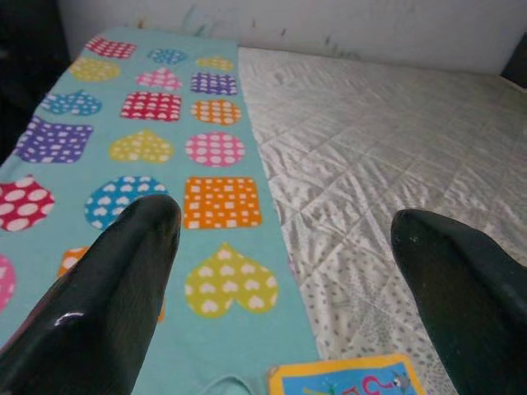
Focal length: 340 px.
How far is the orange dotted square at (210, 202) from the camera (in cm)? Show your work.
Real size ≈ 13.1 cm
Edge pixels: (184, 202), (258, 202)
Size in pixels = 258 − 184 = 74 px
Distance from the camera = focal length × real size ÷ size in pixels = 340 × 13.1 ÷ 74 = 60.2 cm
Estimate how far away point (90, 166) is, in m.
0.613
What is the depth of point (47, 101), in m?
0.738
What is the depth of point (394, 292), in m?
0.499
